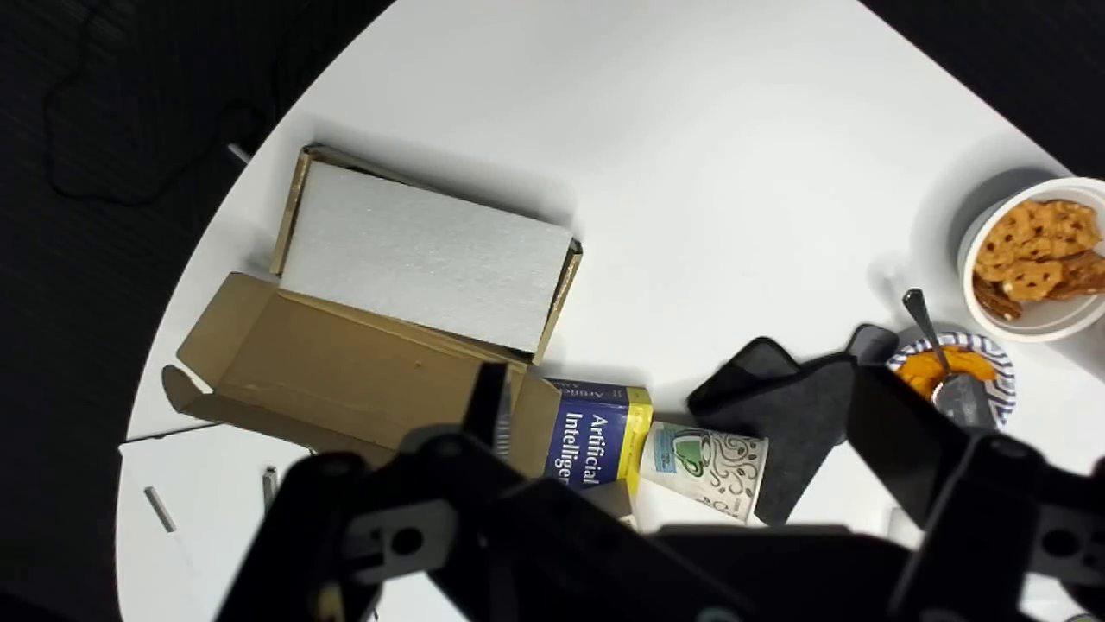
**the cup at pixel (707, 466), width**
approx. 7.0 cm

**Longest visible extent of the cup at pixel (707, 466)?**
approx. 11.8 cm

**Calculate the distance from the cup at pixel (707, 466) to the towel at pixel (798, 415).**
approx. 12.0 cm

